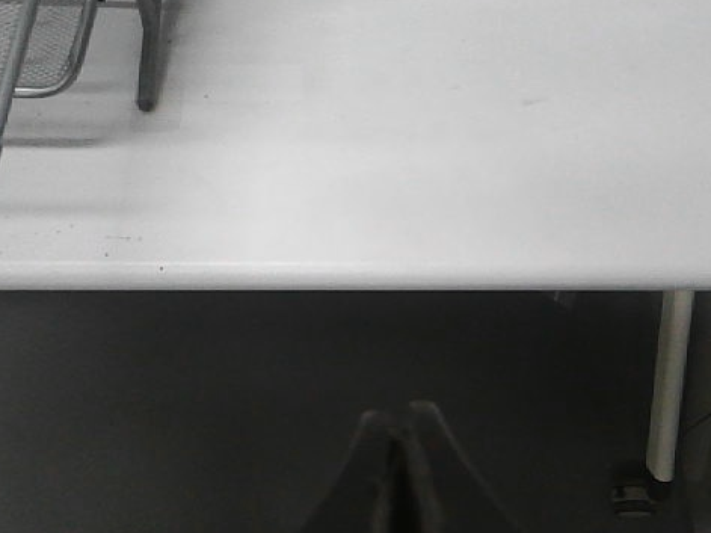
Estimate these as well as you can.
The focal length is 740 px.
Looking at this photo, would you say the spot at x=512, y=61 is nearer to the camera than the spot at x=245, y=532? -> Yes
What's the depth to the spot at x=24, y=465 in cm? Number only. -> 107.6
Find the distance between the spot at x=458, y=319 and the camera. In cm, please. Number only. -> 113.8
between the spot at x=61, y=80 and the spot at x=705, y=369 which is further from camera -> spot at x=705, y=369
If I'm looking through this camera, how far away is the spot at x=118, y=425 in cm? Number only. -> 109.1
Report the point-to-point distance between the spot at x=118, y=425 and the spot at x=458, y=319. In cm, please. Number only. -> 52.1
